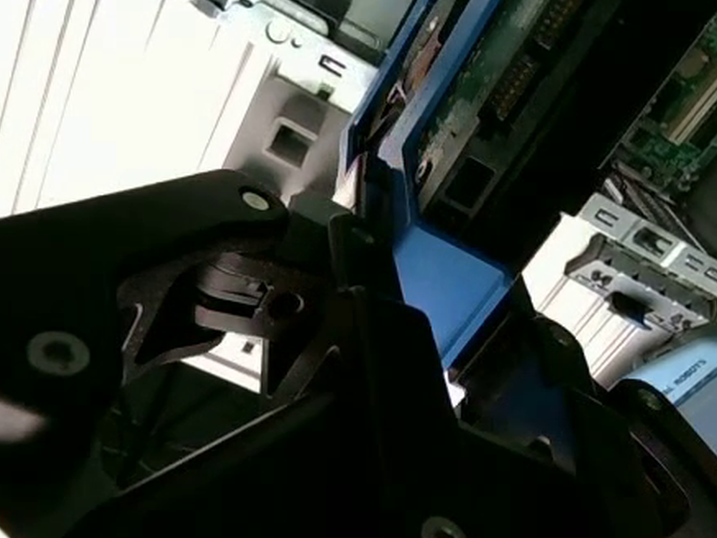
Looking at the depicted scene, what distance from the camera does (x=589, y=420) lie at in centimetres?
9.8

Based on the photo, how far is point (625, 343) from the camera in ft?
1.826

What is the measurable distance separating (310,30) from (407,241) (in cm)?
17.5

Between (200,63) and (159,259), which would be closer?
(159,259)

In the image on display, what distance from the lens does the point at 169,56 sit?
45.4 cm

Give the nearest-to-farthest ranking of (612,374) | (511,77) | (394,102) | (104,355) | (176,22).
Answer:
(104,355), (511,77), (394,102), (176,22), (612,374)

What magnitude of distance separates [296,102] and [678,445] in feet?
1.271

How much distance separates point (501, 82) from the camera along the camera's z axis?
0.130 meters

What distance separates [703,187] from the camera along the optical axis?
0.450 metres

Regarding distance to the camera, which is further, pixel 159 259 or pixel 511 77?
pixel 511 77

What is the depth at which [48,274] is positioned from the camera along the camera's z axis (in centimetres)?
7.8

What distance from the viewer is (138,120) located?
18.86 inches

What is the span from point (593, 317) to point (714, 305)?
0.167 meters

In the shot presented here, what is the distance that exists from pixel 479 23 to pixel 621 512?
0.112m

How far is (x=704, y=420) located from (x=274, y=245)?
56.1 cm

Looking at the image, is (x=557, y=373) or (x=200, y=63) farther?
(x=200, y=63)

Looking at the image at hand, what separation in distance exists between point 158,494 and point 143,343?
0.038 meters

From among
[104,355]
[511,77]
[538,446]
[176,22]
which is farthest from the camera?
[176,22]

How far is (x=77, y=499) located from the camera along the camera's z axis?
0.067m

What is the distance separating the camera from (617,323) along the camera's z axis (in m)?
0.549

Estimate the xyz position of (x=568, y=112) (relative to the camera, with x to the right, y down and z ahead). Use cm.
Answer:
(4.0, -3.0, 12.2)

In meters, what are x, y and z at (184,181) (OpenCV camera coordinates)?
(-0.028, -0.014, 0.105)

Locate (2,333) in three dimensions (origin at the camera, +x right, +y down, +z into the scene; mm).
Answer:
(-37, 7, 68)
